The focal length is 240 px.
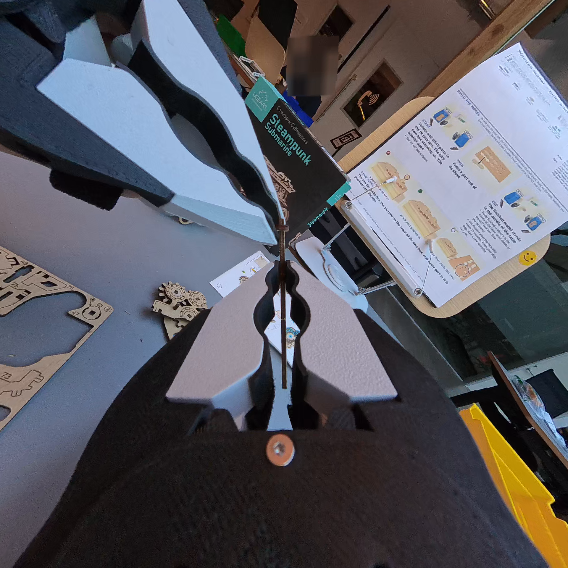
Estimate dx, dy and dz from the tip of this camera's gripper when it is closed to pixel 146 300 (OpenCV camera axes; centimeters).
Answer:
(-12.5, 2.9, 6.6)

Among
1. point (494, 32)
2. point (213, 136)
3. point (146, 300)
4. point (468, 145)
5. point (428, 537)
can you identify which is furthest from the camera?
point (494, 32)

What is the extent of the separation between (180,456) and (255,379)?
0.026 meters

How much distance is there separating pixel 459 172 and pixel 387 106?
14.730ft

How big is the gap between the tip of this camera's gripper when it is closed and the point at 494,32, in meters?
3.027

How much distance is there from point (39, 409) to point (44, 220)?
0.493 feet

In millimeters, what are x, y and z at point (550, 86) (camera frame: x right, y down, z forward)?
(471, -348, 421)

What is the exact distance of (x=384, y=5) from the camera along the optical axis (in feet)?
11.134

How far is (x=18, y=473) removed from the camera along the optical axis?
12.2 centimetres

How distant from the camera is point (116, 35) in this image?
0.091m

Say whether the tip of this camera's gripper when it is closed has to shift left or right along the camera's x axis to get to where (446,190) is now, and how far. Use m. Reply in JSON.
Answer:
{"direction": "right", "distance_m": 0.276}

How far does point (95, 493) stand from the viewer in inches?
1.86

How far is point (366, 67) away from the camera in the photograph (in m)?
3.711

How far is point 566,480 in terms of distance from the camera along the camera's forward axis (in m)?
1.631

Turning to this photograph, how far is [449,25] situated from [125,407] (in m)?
5.250

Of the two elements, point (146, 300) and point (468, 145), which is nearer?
point (146, 300)

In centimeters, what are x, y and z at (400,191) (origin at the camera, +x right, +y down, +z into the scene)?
(20.2, -16.1, 41.5)

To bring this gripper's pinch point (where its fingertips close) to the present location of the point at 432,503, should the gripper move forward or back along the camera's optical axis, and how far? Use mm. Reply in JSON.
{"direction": "back", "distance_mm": 110}

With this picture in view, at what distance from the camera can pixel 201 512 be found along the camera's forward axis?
42 millimetres

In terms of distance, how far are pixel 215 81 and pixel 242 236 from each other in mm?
64

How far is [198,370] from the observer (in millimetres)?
71

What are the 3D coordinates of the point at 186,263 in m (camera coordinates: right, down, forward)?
(-0.113, -0.024, 0.278)

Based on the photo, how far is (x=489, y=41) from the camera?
1854 mm

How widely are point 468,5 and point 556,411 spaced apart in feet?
15.932

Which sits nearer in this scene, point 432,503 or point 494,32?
point 432,503

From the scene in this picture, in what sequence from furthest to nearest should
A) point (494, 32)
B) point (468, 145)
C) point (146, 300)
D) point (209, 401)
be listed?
point (494, 32) → point (468, 145) → point (146, 300) → point (209, 401)
